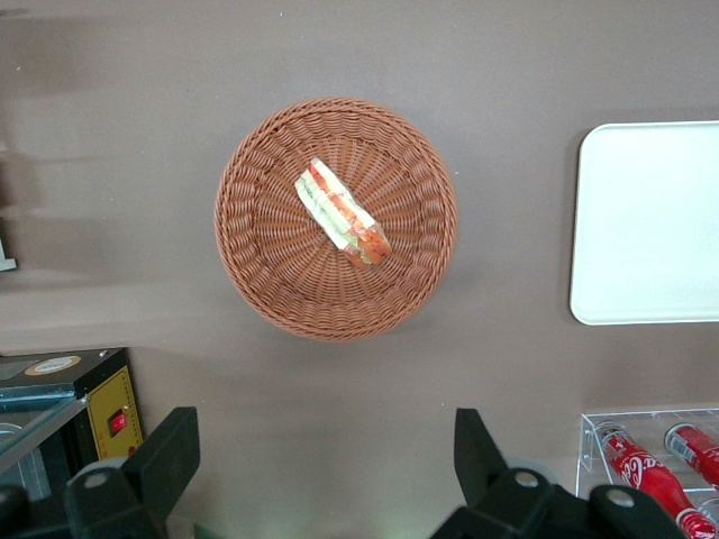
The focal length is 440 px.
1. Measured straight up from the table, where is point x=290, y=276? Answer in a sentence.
Measured up from the table, point x=290, y=276 is at 0.6 inches.
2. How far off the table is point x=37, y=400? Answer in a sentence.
Point x=37, y=400 is 5.2 inches above the table.
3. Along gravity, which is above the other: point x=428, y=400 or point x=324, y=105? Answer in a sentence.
The one that's higher is point x=324, y=105.
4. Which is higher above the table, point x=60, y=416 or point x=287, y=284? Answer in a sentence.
Of point x=60, y=416 and point x=287, y=284, point x=60, y=416 is higher.
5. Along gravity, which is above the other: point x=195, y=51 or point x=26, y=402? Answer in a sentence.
Of point x=195, y=51 and point x=26, y=402, point x=26, y=402 is higher.
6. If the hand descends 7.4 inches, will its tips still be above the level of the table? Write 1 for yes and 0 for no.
1
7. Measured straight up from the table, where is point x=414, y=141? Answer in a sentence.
Relative to the table, the height of point x=414, y=141 is 2.1 inches.
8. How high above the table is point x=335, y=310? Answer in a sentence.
Relative to the table, the height of point x=335, y=310 is 0.9 inches.
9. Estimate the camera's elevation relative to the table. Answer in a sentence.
The lens's height over the table is 22.9 inches.
